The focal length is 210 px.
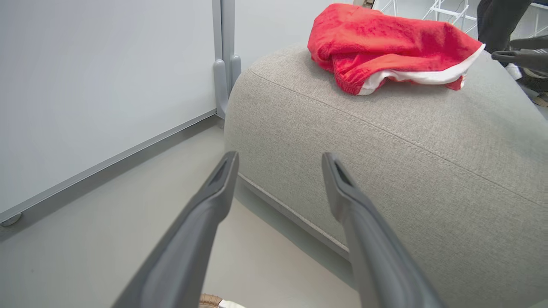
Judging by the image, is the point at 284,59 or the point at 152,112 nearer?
the point at 284,59

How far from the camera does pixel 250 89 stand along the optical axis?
0.351 m

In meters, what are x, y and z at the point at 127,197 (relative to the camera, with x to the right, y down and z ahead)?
(-0.353, 0.122, 0.487)

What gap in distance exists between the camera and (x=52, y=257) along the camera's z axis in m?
0.367

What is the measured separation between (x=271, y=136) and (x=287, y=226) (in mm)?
261

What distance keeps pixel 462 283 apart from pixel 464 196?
124 mm

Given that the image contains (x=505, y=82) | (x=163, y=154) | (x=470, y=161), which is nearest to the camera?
(x=470, y=161)

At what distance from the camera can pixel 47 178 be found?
0.384m

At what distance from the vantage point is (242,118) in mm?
367

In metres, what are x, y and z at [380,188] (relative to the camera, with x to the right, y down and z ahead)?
(0.136, 0.054, 0.266)

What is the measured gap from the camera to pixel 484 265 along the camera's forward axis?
22.9 cm

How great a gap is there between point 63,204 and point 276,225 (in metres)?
0.491

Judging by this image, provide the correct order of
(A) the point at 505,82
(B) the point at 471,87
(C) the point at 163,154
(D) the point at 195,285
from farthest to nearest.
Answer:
1. (C) the point at 163,154
2. (A) the point at 505,82
3. (B) the point at 471,87
4. (D) the point at 195,285

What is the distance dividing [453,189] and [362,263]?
24.3cm

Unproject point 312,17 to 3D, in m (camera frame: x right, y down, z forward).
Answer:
(0.163, -0.565, 0.903)

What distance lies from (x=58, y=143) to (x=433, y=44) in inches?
25.63

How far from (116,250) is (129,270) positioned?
0.172 feet

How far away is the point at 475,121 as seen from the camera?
0.856 ft

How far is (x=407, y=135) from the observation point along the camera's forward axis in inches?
10.02

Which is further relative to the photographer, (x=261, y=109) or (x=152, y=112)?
(x=152, y=112)

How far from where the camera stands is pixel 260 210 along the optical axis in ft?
1.690

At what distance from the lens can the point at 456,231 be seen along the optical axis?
235 millimetres

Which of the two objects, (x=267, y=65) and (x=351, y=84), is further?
(x=267, y=65)
